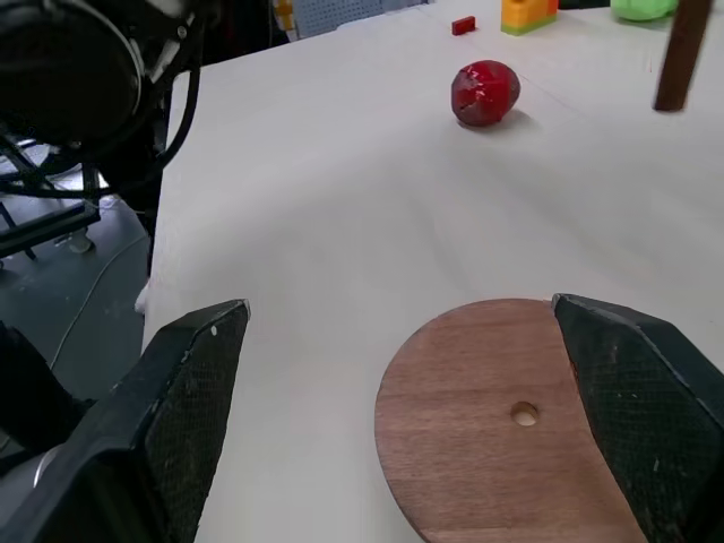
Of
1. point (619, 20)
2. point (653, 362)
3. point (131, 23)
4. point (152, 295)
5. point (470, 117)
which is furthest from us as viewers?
point (619, 20)

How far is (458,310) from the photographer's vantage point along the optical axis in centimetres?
25.0

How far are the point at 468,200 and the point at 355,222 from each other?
0.288ft

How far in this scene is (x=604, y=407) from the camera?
0.08 metres

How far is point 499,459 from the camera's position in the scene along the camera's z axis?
0.624ft

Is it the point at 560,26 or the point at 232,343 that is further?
the point at 560,26

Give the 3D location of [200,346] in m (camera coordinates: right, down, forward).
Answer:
(-0.026, 0.012, 0.073)

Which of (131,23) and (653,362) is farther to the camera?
(131,23)

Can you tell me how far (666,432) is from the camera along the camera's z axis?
0.07m

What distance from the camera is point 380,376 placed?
243mm

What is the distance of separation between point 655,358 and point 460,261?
0.752 ft

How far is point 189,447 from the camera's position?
68 mm

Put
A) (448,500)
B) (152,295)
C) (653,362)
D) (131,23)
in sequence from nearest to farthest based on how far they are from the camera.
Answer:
(653,362) → (448,500) → (131,23) → (152,295)

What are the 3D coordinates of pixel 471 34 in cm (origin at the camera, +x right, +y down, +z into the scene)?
(15.1, -31.1, 58.1)

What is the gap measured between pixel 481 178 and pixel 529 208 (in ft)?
0.17

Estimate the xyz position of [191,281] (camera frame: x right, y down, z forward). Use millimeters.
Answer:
(-121, 7, 329)

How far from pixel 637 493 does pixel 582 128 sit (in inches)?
14.89

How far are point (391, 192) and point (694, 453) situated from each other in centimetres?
31.5

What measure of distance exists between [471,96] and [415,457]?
0.32m

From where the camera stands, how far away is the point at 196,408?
0.07 meters

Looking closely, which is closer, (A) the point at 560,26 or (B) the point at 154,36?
(B) the point at 154,36

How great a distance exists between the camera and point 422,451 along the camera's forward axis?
19.9 centimetres

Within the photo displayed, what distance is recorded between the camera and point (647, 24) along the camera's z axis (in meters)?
0.51
